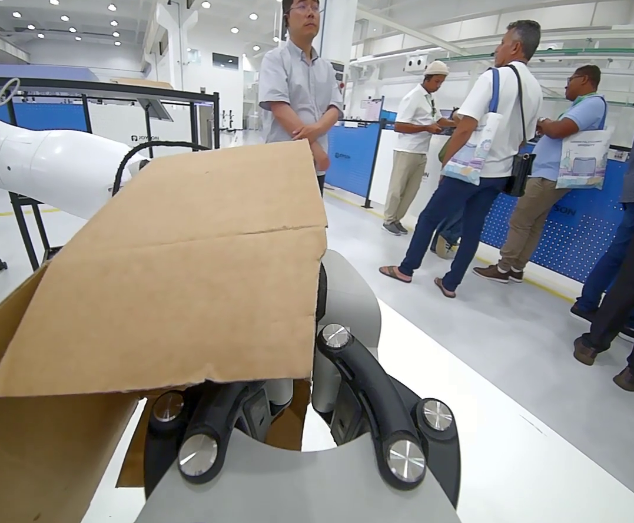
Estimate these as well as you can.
<question>In three-dimensional space, how far apart are point column 603, row 170 and point column 307, row 133? Don't use digits.</question>
<answer>One hundred ninety-one centimetres.</answer>
<question>What's the camera's distance to point column 603, row 170? Don't use digits.</question>
<answer>One hundred sixty-nine centimetres.</answer>
<question>Which one is closer to the lens, point column 17, row 38 or point column 307, row 133, in this image?</question>
<answer>Point column 307, row 133.</answer>
